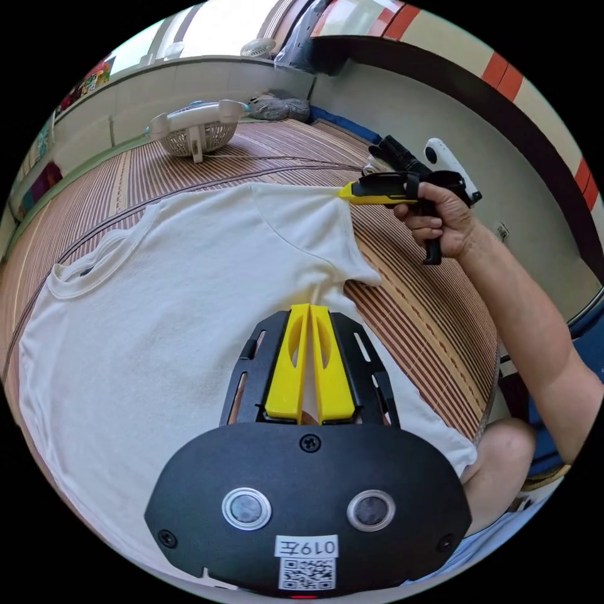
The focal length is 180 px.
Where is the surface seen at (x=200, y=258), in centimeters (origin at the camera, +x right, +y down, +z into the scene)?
(-14.5, -6.7, 21.7)

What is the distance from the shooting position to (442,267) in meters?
0.400

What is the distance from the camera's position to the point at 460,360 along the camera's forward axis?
28.6 cm

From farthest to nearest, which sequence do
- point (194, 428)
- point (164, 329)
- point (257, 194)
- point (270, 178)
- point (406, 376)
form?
point (270, 178), point (257, 194), point (406, 376), point (164, 329), point (194, 428)

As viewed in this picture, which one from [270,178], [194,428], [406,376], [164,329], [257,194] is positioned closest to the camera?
[194,428]

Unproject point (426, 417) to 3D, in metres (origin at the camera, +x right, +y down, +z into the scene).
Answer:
(0.198, 0.179, 0.216)

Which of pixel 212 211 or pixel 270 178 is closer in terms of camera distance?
pixel 212 211

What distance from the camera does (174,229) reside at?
218 mm

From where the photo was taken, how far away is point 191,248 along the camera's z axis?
0.717ft

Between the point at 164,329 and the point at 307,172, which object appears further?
the point at 307,172

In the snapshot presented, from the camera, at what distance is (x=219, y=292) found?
207 millimetres

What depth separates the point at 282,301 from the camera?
0.733ft

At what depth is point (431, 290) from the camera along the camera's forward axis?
34.0 cm

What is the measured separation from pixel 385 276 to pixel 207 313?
299mm

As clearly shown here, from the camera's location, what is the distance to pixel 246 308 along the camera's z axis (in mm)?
208

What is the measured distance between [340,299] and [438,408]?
26.5 cm

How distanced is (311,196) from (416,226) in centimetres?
21.0

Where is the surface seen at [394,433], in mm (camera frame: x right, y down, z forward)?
(31, 43, 48)

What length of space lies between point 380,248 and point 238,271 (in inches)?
11.25

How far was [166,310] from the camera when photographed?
0.177 m

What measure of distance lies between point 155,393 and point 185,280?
0.142m

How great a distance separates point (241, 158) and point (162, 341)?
1.856 ft

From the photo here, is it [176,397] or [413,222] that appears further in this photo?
[413,222]
